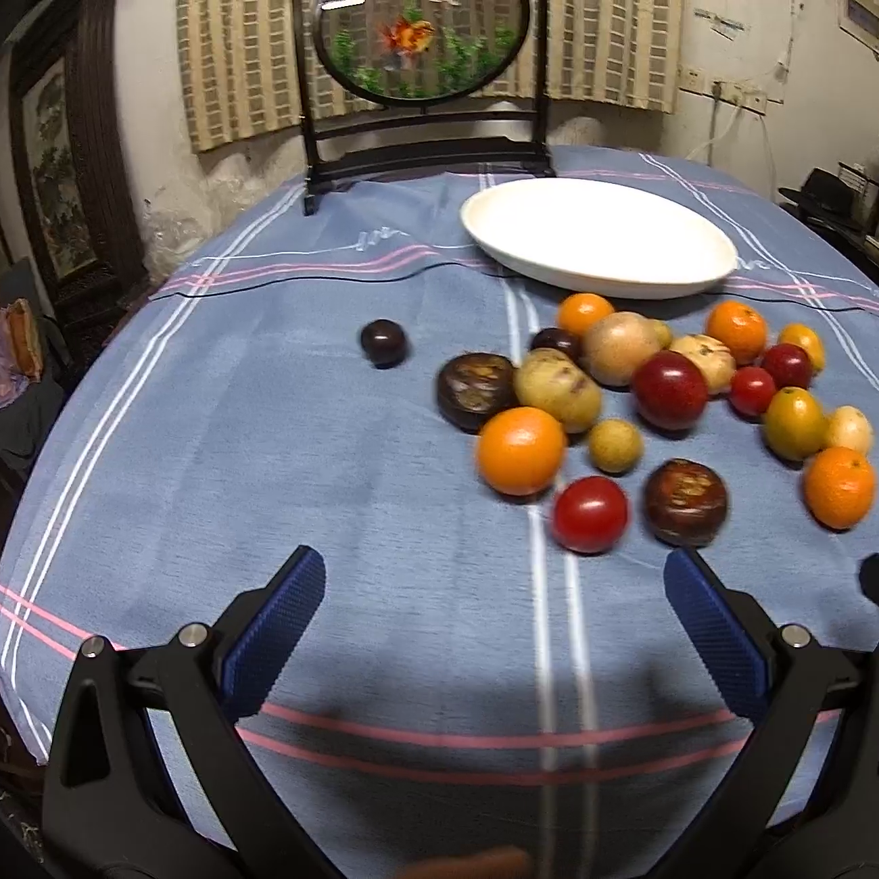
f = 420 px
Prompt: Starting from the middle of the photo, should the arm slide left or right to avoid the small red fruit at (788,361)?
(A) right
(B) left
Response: (B) left

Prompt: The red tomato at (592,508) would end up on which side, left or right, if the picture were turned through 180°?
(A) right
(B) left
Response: (B) left

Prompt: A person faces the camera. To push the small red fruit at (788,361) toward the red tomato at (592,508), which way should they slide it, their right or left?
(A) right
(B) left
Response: (A) right

